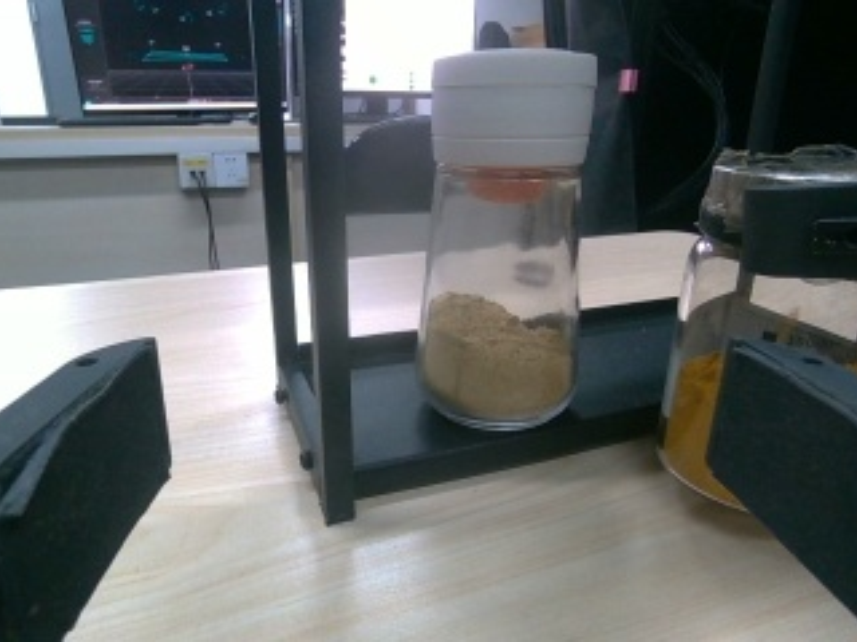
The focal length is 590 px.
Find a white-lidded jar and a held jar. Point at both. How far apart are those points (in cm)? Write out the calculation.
White-lidded jar: pixel (502, 268), depth ≈ 20.8 cm
Held jar: pixel (694, 413), depth ≈ 19.5 cm
Offset in the image plane ≈ 8.0 cm
Depth offset = 20.8 − 19.5 = 1.3 cm
Distance = √(offset in the image plane² + depth offset²) = √(8.0² + 1.3²) = 8.1 cm
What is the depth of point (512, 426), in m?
0.23
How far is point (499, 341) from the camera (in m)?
0.21
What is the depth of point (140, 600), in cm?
16.2
